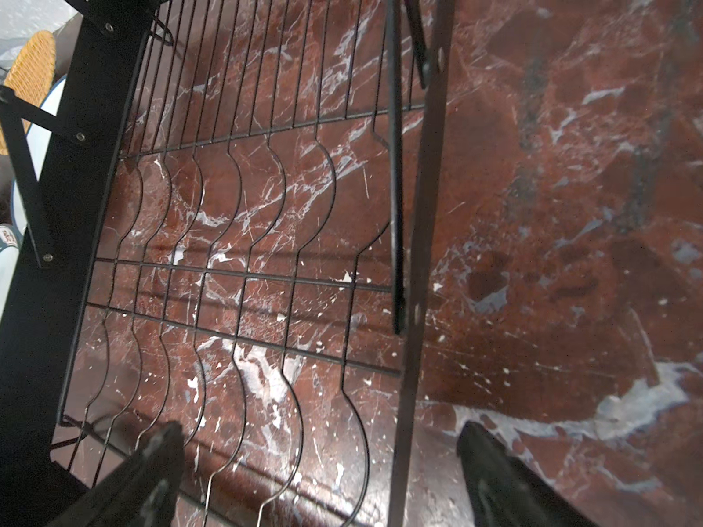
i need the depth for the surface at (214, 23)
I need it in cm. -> About 27.3cm from the camera.
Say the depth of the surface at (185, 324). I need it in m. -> 0.221m.
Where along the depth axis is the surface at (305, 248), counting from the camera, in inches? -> Its depth is about 7.7in.
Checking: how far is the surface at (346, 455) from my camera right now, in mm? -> Depth: 164mm.
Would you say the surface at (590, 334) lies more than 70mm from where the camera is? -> Yes.
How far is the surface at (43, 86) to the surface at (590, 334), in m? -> 0.657m or so.
